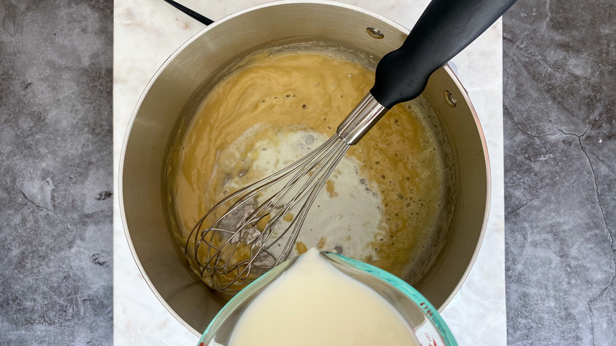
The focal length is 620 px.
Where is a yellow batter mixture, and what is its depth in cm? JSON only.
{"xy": [318, 113], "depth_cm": 44.6}
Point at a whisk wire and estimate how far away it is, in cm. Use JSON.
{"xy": [252, 216], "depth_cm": 41.3}
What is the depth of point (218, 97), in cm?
44.7
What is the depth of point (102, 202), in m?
0.58
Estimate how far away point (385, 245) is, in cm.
44.0
